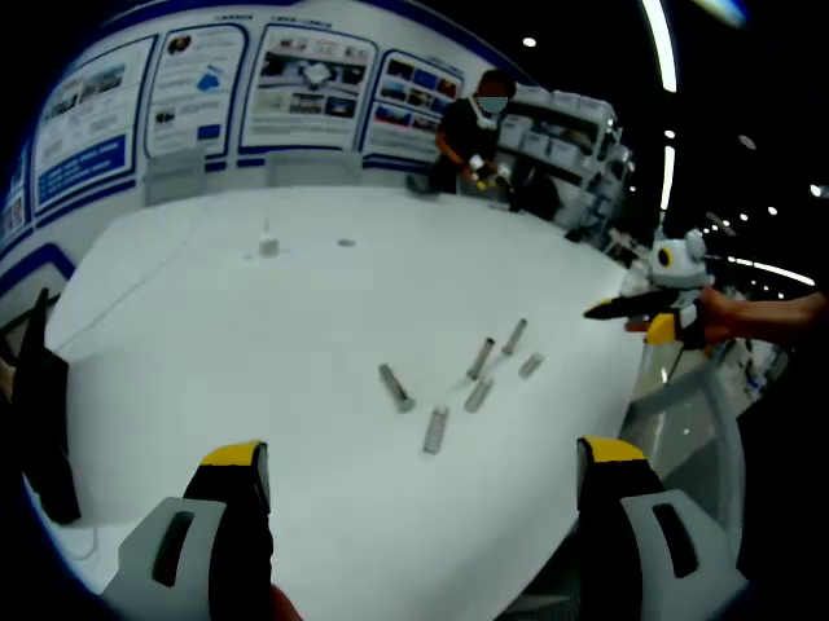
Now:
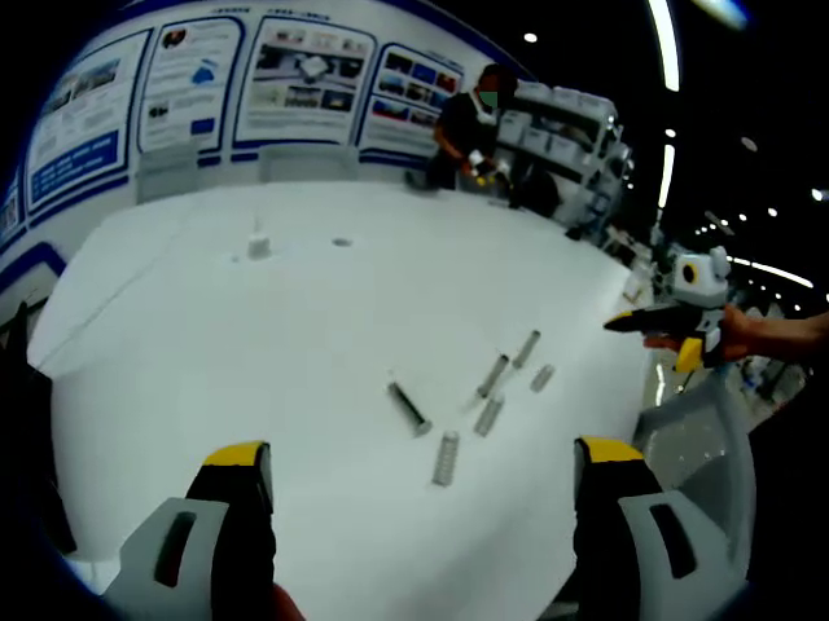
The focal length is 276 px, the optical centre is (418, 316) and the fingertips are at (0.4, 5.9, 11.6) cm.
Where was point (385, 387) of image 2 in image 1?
[377, 371]
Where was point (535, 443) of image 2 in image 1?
[523, 422]
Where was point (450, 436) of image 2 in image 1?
[440, 410]
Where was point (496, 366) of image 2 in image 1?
[484, 350]
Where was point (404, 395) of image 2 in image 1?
[392, 375]
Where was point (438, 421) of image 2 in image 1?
[429, 398]
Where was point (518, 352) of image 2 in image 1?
[507, 339]
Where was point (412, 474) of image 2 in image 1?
[405, 455]
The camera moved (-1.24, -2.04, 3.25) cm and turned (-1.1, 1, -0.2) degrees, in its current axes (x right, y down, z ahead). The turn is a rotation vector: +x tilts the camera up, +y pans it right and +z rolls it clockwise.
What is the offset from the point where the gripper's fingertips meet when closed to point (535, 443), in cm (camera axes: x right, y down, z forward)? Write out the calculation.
Same point in image 1: (523, 422)
Lens distortion: too large to triangulate
Depth ≈ 25.6 cm
Right of the camera ≈ 12.7 cm
Down from the camera ≈ 13.7 cm
Offset = (right, down, depth) − fingertips = (12.7, 13.7, 25.6) − (0.4, 5.9, 11.6) = (12.3, 7.8, 14.0) cm
Between the fingers? no
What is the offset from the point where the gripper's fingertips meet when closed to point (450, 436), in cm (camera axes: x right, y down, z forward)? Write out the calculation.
Same point in image 1: (440, 410)
Lens distortion: too large to triangulate
Depth ≈ 24.3 cm
Right of the camera ≈ 3.0 cm
Down from the camera ≈ 11.4 cm
Offset = (right, down, depth) − fingertips = (3.0, 11.4, 24.3) − (0.4, 5.9, 11.6) = (2.6, 5.5, 12.7) cm
Between the fingers? no
